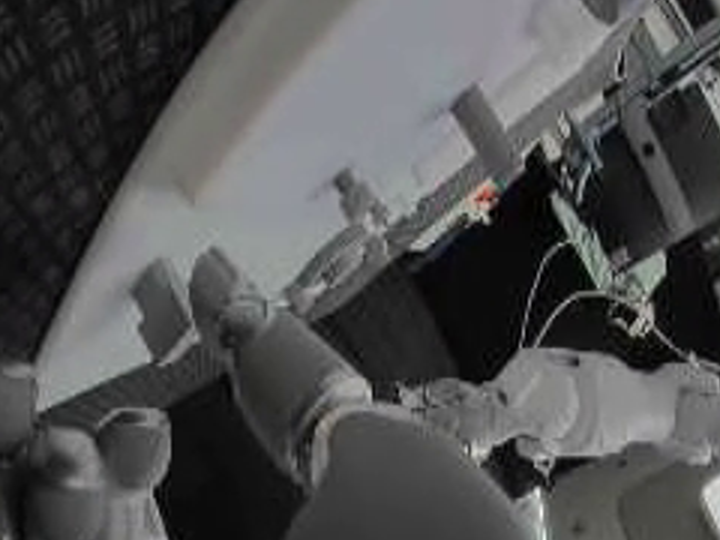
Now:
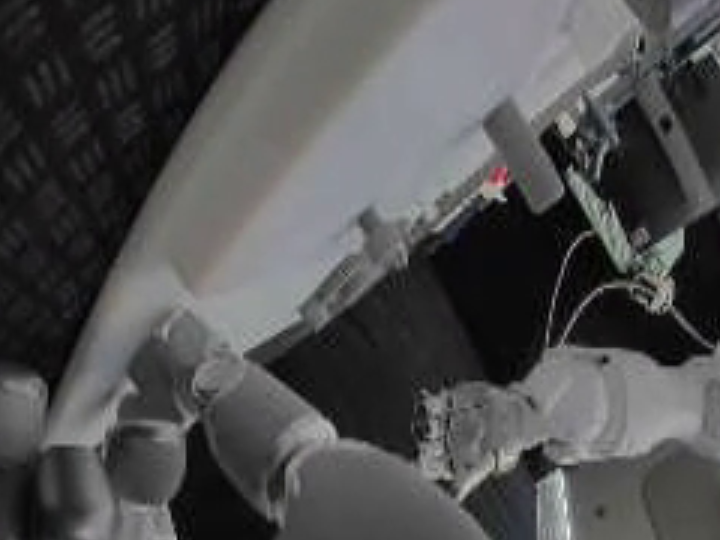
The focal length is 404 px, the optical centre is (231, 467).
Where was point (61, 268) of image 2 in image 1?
[83, 176]
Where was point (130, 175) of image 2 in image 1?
[148, 103]
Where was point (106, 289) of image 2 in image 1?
[117, 207]
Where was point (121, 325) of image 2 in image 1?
[126, 246]
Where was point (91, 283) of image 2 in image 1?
[105, 200]
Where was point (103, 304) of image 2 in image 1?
[113, 220]
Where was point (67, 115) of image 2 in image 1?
[108, 38]
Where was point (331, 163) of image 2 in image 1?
[312, 107]
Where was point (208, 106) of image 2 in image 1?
[215, 53]
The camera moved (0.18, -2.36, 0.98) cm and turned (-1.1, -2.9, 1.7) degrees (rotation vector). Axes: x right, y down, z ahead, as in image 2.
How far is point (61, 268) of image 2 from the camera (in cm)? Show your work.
Same point in image 1: (83, 176)
Lens distortion: too large to triangulate
Depth by eye ≈ 7.4 cm
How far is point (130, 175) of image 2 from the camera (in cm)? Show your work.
Same point in image 1: (148, 103)
Lens distortion: too large to triangulate
Depth by eye ≈ 6.7 cm
